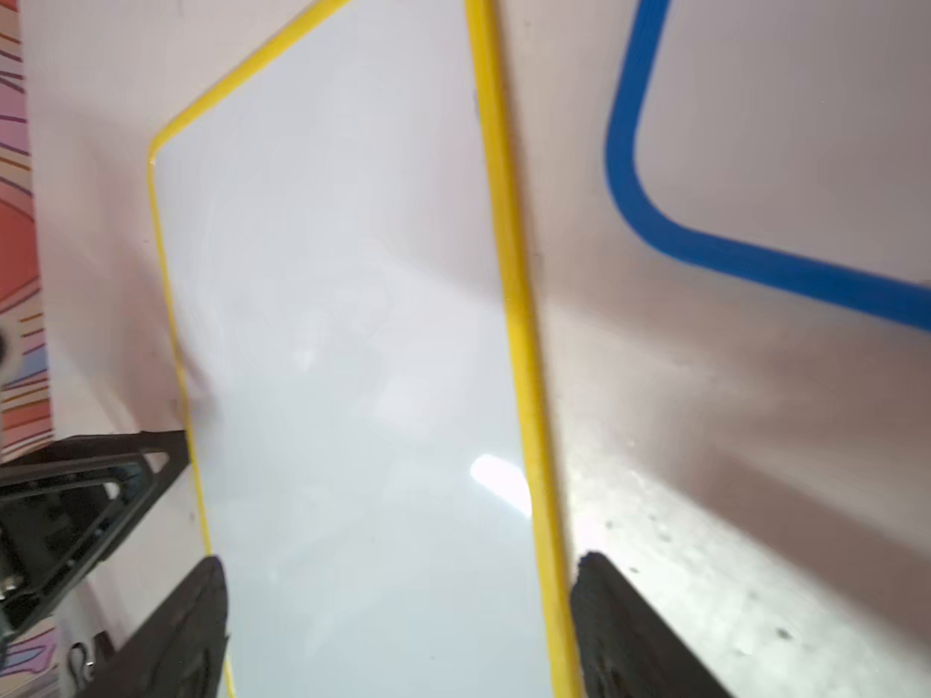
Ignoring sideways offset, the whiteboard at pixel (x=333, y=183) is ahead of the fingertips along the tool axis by 10.6 centimetres.
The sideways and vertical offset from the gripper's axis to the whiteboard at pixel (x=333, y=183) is 2.6 centimetres left and 4.4 centimetres up.
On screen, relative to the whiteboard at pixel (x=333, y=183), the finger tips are lower.
